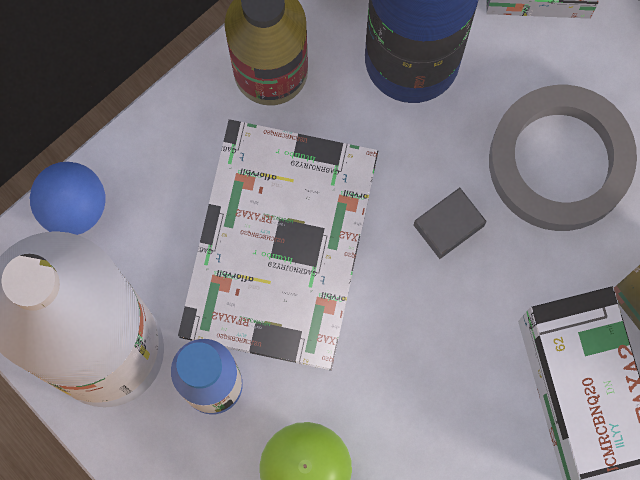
The bottle at pixel [76, 320] and the block at pixel [449, 223] differ in depth, and the closer of them is the bottle.
The width of the block at pixel [449, 223] is 45 mm.
